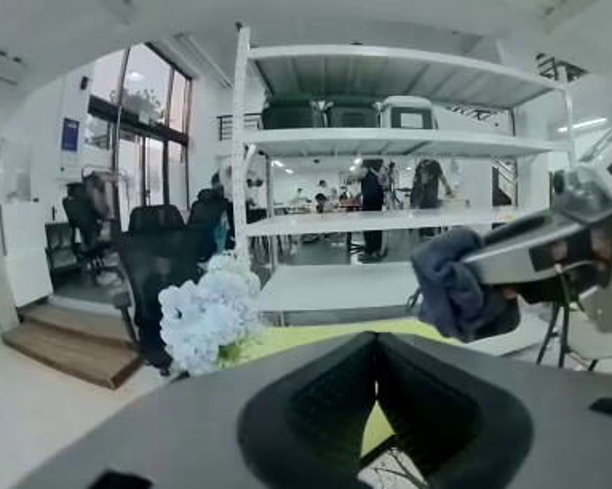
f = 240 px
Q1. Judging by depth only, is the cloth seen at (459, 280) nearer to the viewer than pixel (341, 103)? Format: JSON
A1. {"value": true}

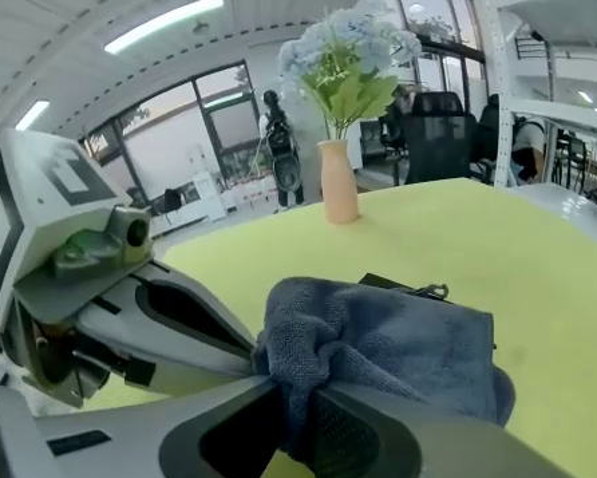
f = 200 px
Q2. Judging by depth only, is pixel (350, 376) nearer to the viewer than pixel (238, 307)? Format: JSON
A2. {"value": true}

